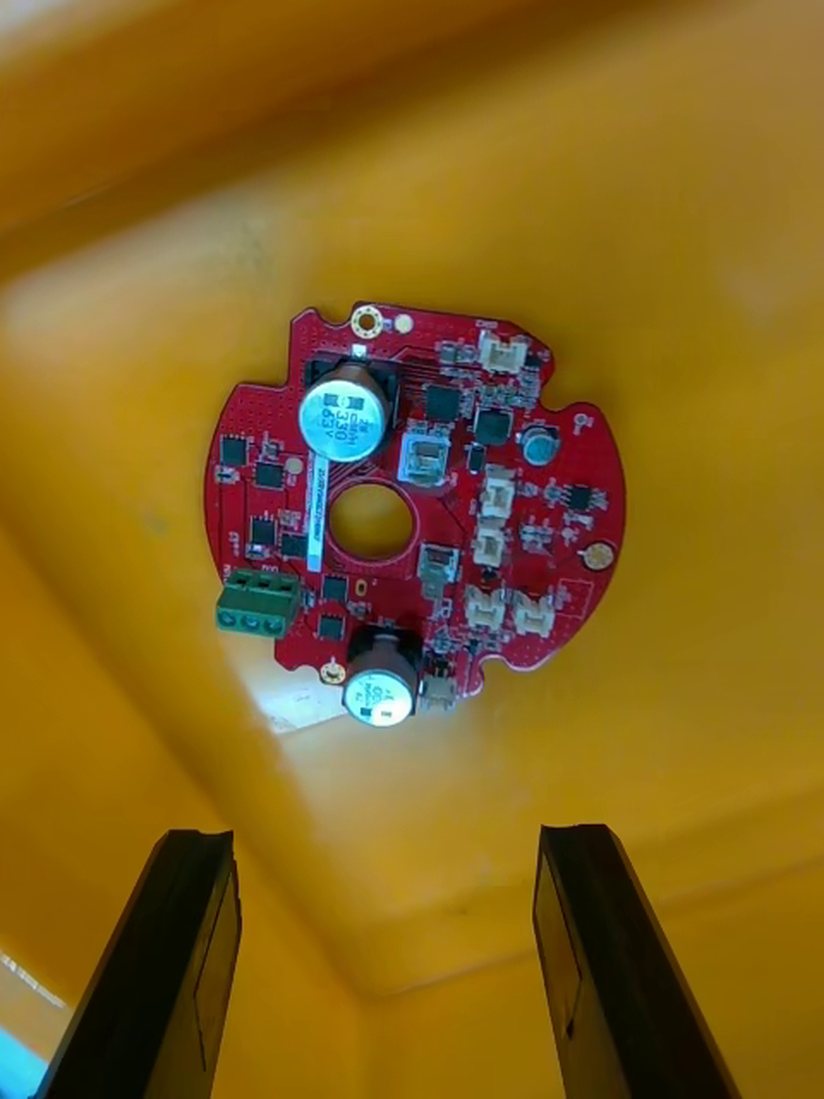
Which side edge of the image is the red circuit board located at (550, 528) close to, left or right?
right
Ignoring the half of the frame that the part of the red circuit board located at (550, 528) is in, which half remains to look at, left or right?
left
